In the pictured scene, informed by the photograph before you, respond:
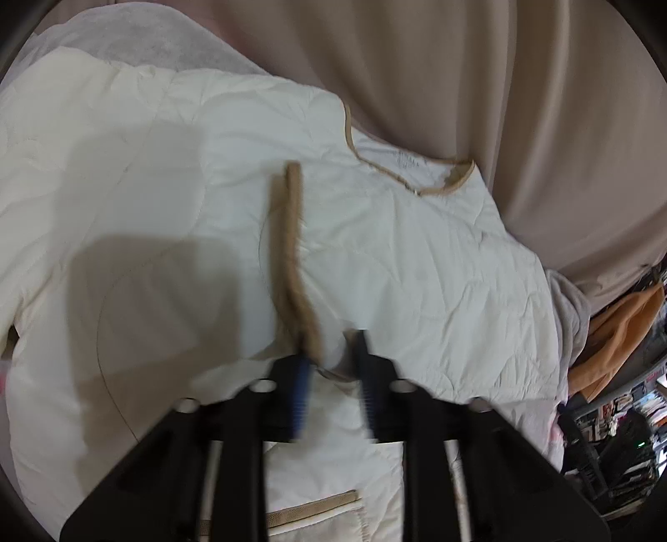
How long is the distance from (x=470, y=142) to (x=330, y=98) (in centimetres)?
17.6

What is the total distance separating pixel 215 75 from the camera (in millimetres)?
168

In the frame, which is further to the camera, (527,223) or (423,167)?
(527,223)

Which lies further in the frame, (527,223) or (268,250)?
(527,223)

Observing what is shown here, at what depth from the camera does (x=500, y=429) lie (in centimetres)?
5.4

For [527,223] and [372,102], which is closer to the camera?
[372,102]

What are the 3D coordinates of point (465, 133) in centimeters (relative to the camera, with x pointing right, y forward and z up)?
(15.8, 24.2, 16.2)

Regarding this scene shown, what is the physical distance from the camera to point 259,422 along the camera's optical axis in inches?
2.53

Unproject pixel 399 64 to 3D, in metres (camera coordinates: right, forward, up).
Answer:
(0.065, 0.184, 0.202)

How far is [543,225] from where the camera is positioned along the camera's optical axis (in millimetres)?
348

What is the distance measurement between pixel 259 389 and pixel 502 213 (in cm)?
43.8

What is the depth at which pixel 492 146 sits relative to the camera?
0.807 feet

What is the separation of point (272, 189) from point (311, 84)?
169 mm

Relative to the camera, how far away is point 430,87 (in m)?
0.199

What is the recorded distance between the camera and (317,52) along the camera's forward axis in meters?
0.188

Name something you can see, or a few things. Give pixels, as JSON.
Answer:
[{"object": "cream quilted jacket", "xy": [417, 259]}, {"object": "tan cuff", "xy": [292, 250]}]

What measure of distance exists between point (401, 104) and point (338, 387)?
0.898 ft

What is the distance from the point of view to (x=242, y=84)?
0.173 metres
